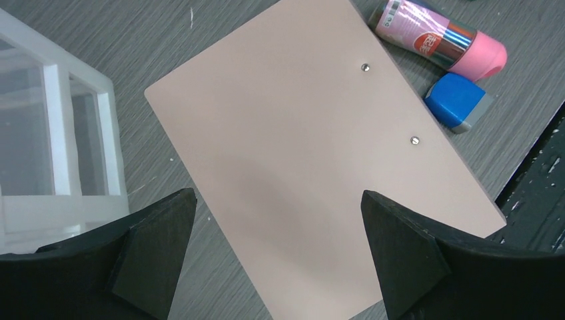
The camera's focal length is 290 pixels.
end effector tip to the pink folder seen at (293, 125) distance = 6.2 inches
